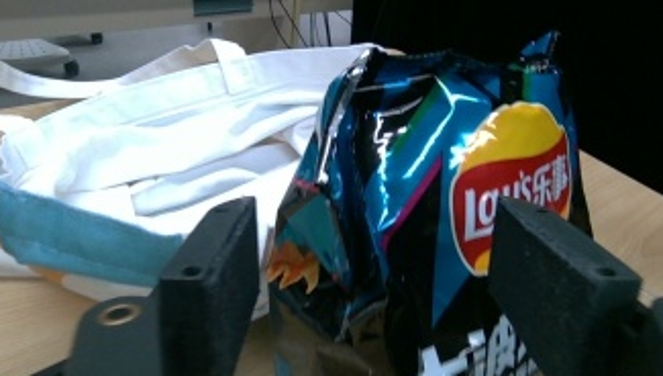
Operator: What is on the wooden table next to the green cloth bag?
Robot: The cloth bag is white and blue.
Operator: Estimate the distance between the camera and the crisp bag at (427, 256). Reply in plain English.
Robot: That's 0.110 m.
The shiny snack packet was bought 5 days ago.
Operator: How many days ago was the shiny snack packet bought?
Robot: It was bought 5 days ago.
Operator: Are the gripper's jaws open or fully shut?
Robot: The jaws are open, with a gap between them.
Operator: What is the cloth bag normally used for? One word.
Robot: Carrying
